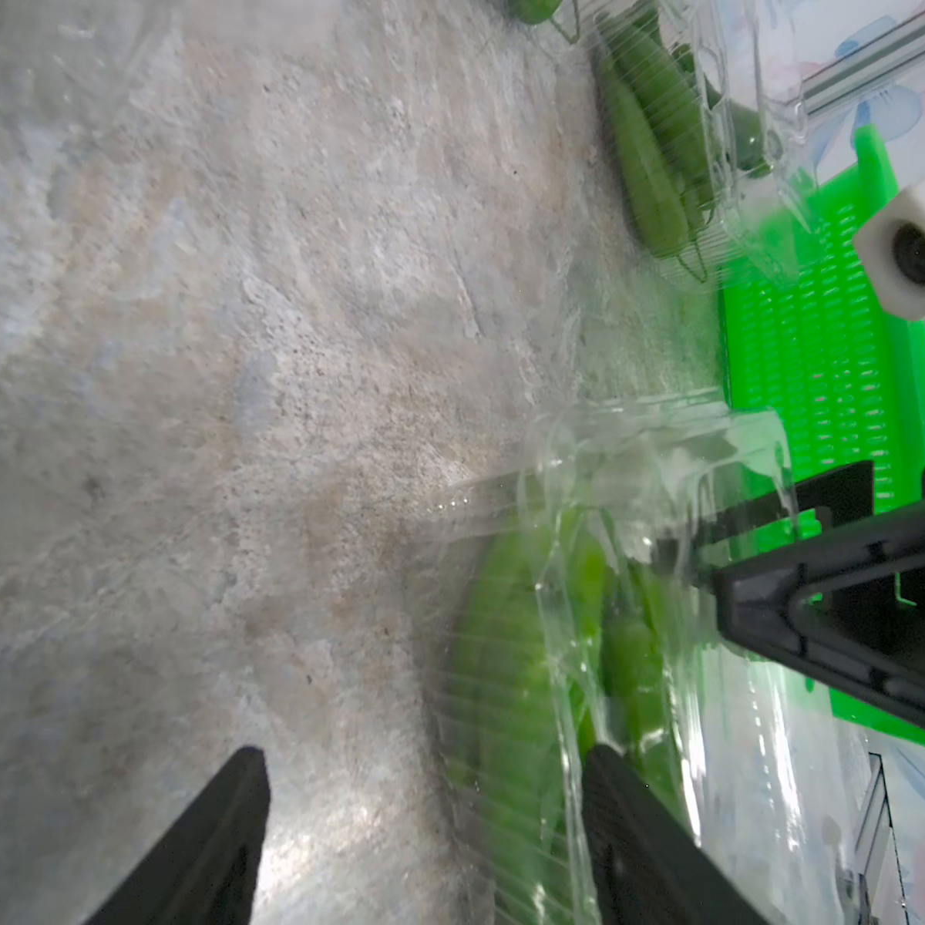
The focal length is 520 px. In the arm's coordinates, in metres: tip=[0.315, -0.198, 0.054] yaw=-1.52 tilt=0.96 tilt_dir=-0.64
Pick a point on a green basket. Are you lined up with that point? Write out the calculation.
Green basket: at (826, 361)
Where the gripper would land, going straight down: (316, 724)
Error right in the picture ≈ 0.304 m
Error up in the picture ≈ 0.156 m
Picture right, in the arm's axes = (cos(yaw), sin(yaw)) = (cos(-1.52), sin(-1.52)) = (0.051, -0.999)
Picture up, in the arm's axes = (-sin(yaw), cos(yaw)) = (0.999, 0.051)
Move = error right × picture right + error up × picture up = 0.304 × (0.051, -0.999) + 0.156 × (0.999, 0.051) = (0.171, -0.296) m
New position = tip + move = (0.315, -0.198) + (0.171, -0.296) = (0.486, -0.494) m
Length of the move = √(0.171² + (-0.296)²) = 0.342 m
Lined up (within 0.02 m)? 0.342 ≥ 0.02, so no
